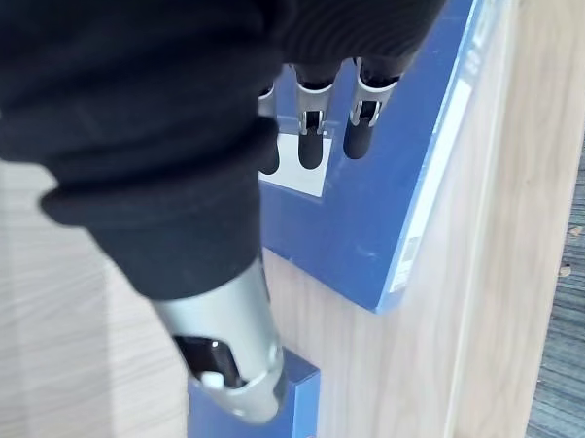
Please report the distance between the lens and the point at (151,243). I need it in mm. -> about 51 millimetres
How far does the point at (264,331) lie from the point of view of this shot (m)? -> about 0.069 metres
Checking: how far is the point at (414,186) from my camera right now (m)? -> about 0.164 metres
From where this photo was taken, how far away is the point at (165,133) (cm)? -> about 4.4 centimetres
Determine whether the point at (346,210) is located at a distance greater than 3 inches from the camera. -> yes
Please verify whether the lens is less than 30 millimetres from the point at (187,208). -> no
